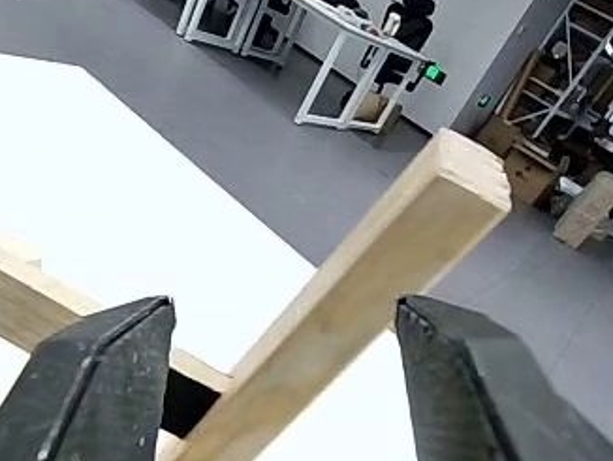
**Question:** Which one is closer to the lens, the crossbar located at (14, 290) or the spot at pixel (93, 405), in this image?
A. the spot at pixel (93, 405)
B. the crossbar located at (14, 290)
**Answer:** A.

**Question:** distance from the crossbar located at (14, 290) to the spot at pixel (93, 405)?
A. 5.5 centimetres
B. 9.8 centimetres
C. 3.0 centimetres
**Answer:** B.

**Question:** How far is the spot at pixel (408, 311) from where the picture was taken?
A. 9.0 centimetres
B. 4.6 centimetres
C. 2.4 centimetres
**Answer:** A.

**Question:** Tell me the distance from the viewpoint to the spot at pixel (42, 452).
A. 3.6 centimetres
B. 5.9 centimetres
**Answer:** B.

